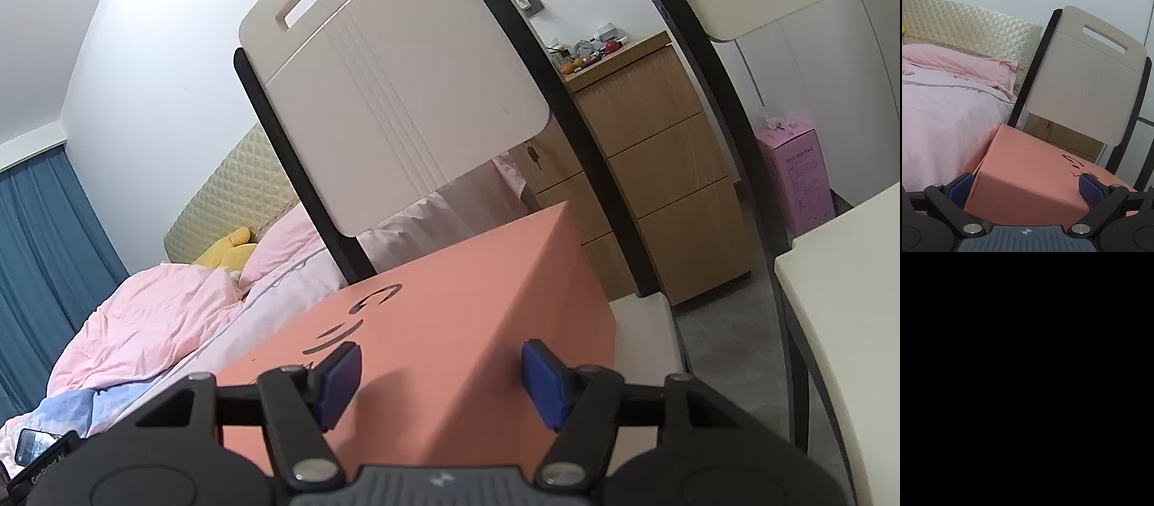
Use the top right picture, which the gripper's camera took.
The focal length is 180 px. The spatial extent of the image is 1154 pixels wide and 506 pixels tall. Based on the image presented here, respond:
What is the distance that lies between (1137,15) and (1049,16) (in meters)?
0.833

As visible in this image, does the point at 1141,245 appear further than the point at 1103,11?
No

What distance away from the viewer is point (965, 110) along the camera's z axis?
28.6 cm

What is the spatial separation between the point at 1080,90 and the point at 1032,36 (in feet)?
2.841

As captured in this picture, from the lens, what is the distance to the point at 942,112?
0.223 meters

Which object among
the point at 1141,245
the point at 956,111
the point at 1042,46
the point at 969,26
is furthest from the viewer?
the point at 969,26

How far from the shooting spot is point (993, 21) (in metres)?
1.112

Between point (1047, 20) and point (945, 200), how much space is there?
1.400 meters

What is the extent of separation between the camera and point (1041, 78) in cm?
46.3

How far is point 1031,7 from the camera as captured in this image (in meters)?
1.173

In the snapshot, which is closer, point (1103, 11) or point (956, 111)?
point (956, 111)

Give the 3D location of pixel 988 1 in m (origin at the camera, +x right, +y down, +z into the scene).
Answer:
(-0.296, -0.948, 1.142)

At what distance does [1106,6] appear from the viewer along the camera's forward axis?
1.186m

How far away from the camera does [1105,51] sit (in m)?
0.461

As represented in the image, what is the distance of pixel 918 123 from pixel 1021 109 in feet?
1.032

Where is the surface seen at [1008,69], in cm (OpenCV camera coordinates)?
(-11.4, -33.1, 103.8)

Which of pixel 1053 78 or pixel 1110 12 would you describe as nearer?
pixel 1053 78

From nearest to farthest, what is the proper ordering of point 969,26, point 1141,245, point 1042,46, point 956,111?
point 1141,245, point 956,111, point 1042,46, point 969,26

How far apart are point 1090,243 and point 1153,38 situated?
1.686 metres

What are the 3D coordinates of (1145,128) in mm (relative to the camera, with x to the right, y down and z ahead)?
(791, 12, 1060)

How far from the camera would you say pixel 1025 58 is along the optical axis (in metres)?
1.170

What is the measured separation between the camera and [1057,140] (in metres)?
0.955

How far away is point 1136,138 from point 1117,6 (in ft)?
3.623
